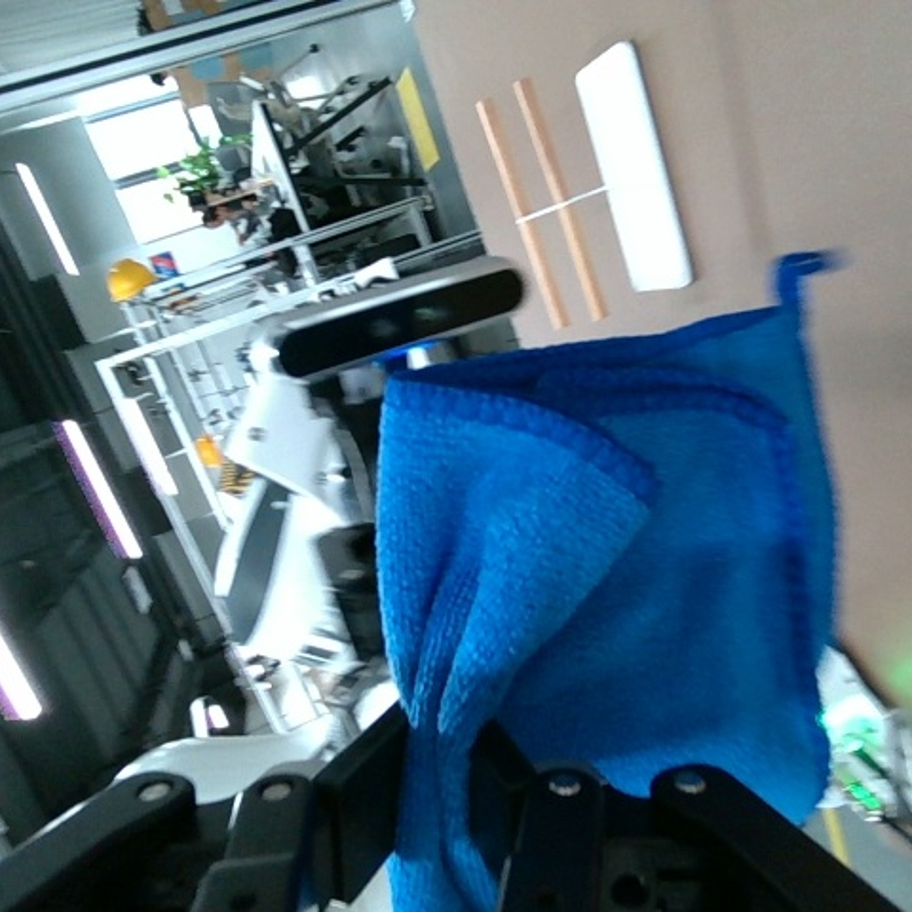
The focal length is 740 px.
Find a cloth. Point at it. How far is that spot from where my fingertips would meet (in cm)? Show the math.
Where the fingertips would meet: pixel (440, 726), depth ≈ 16.4 cm
Cloth: pixel (635, 553), depth ≈ 14.3 cm
Forward = object depth − fingertip depth = 14.3 − 16.4 = -2.1 cm
Right of the fingertips ≈ 3.9 cm
Down from the fingertips ≈ -4.1 cm
Distance = √(forward² + right² + down²) = √((-2.1)² + 3.9² + (-4.1)²) = 6.0 cm
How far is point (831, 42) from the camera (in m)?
0.500
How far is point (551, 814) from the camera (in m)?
0.098
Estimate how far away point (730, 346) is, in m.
0.150
